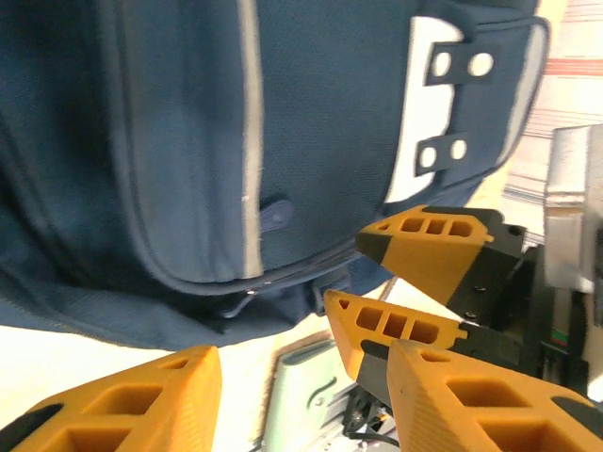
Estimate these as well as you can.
Input: In the gripper's own frame, what is the left/right and up/down move toward the backpack seen at (202, 151)? Tell me briefly.
Output: Shift 4.1cm left and 3.4cm up.
Input: Does the TCP fall short of the backpack seen at (202, 151) after 20cm along its heading?
Output: No.
